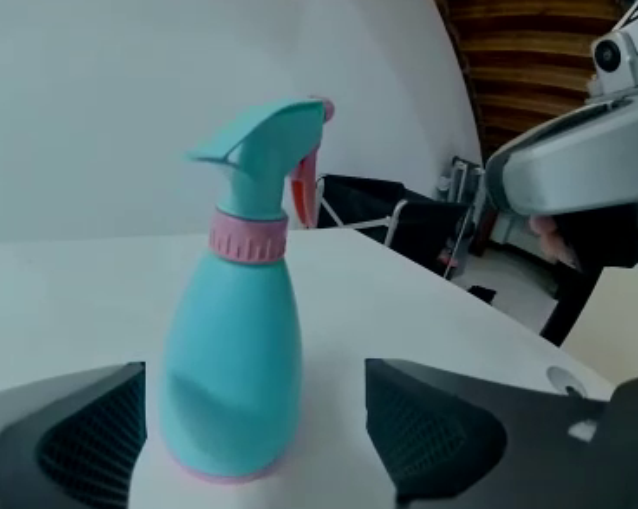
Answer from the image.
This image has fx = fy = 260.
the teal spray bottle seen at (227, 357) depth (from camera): 8.9 cm
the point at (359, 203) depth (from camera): 118.1 cm
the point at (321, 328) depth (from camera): 27.6 cm
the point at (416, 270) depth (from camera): 49.3 cm
